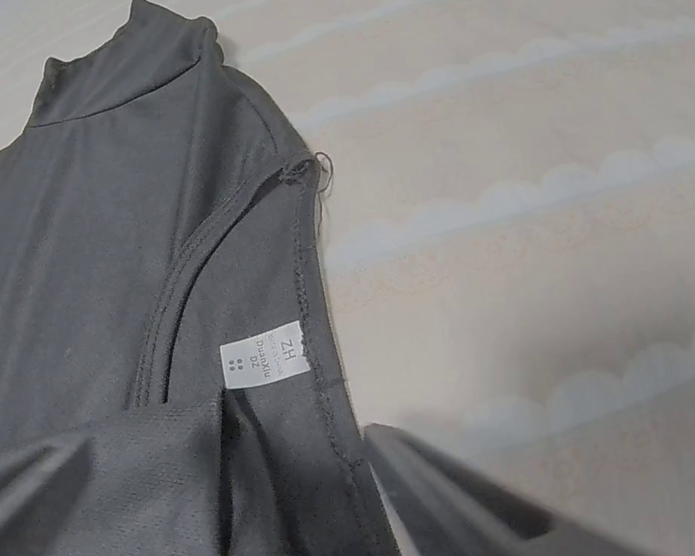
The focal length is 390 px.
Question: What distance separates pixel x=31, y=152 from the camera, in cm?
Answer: 21.5

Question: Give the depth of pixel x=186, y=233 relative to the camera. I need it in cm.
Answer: 16.4

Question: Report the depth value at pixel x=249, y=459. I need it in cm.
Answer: 12.6

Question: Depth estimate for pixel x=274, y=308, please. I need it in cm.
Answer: 14.6

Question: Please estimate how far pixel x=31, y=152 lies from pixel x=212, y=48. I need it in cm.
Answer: 16.1

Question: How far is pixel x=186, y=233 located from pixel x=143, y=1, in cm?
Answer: 26.9

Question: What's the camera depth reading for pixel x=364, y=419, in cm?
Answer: 13.1

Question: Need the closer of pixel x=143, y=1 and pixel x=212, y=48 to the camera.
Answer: pixel x=212, y=48

